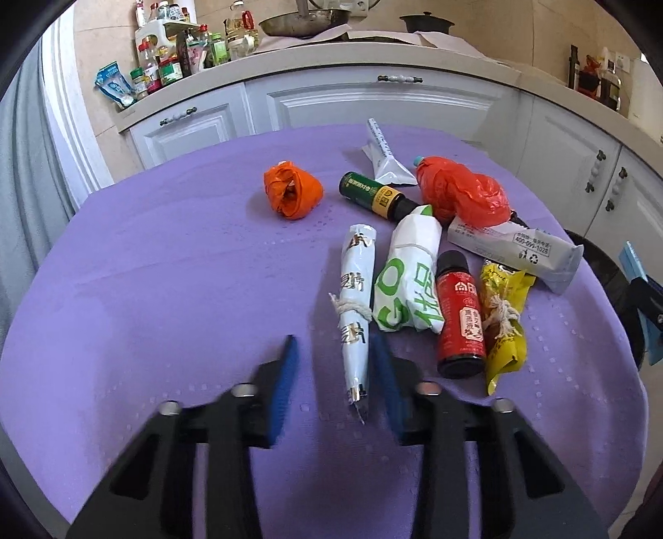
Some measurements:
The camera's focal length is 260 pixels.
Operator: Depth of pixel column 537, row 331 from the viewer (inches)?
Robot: Pixel column 537, row 331 sits about 4.5 inches away.
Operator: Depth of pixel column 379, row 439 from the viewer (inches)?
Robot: Pixel column 379, row 439 sits about 3.6 inches away.
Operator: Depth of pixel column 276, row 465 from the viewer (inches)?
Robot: Pixel column 276, row 465 sits about 3.4 inches away.
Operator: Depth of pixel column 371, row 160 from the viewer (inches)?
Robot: Pixel column 371, row 160 sits about 10.2 inches away.
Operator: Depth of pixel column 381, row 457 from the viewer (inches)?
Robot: Pixel column 381, row 457 sits about 3.4 inches away.
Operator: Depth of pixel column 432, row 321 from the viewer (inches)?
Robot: Pixel column 432, row 321 sits about 4.2 inches away.
